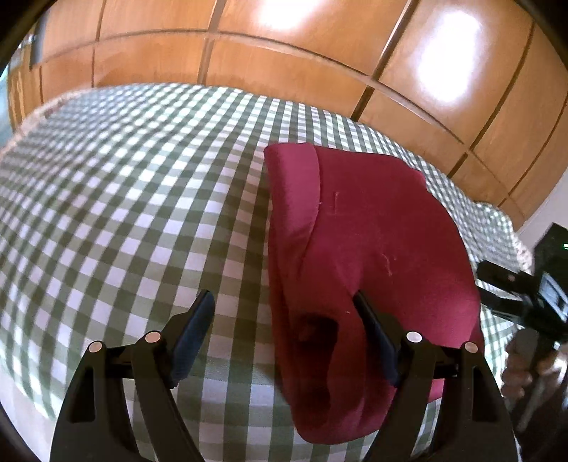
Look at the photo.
### How long would a straight line from pixel (351, 401) to pixel (195, 57) be? Report lengths in cm.
About 61.9 cm apart.

### How far from the camera would you say pixel (442, 89) is? Report lengths in cm.
The camera is 35.0 cm from pixel (442, 89).

### In this image, is pixel (195, 57) over 20 cm away from the camera? Reply YES or NO.
YES.

### Along the viewing direction, how far away is pixel (351, 401)? Report lengths in cm.
It's roughly 7.7 cm from the lens.

### Out of pixel (377, 166) and pixel (141, 123), which one is the farther away?
Pixel (141, 123) is more distant.

